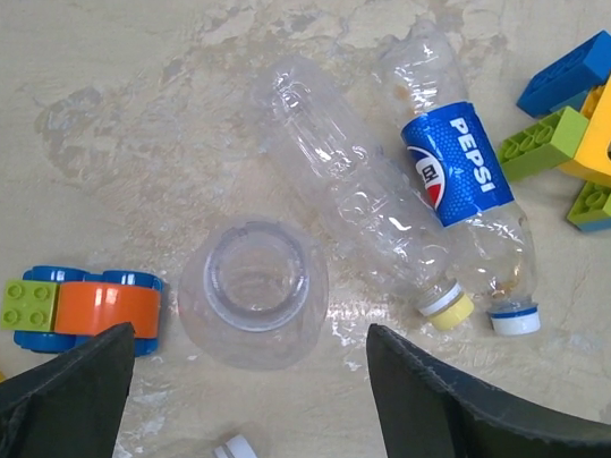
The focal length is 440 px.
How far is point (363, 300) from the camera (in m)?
0.33
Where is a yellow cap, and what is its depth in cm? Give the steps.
Position in the image: (459, 311)
Opposite edges: (436, 327), (471, 300)
Span in the image = √((471 - 436)² + (327 - 300)²) = 44 px
Physical span ≈ 2.8 cm
Distance from the camera = focal length × physical span / span in the image = 440 × 2.8 / 44 = 28.0 cm
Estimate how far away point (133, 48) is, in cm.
35.4
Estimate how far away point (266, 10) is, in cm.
36.6
